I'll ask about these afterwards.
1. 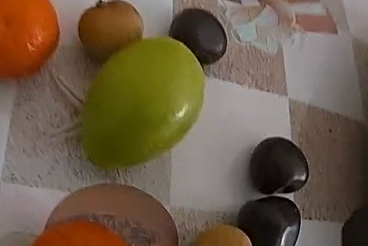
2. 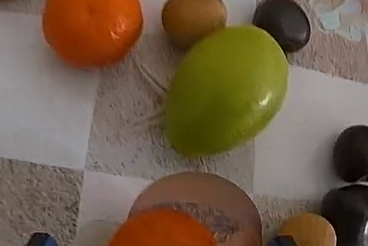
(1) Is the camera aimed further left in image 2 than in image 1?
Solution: yes
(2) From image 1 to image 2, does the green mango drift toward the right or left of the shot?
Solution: right
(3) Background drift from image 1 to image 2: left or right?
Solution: right
